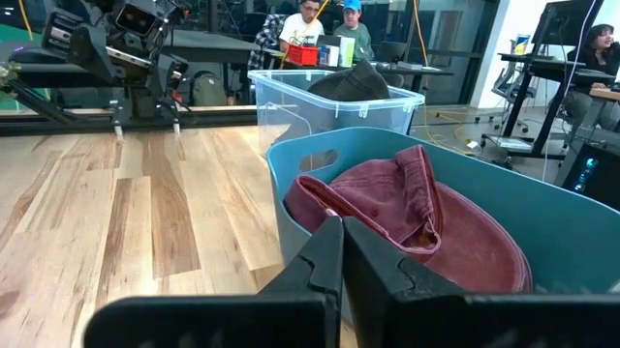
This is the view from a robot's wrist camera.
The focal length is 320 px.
- Is the spot at 143,275 further away from the camera than the spot at 290,60?
- no
- Between the spot at 210,188 and the spot at 466,16, what's closest to the camera? Use a full sentence.
- Of the spot at 210,188 and the spot at 466,16, the lower depth value goes to the spot at 210,188.
- Give an estimate of the distance between the spot at 510,56 and the spot at 466,16. Use a full sentence.
- The direct distance between the spot at 510,56 and the spot at 466,16 works out to 1.60 metres.
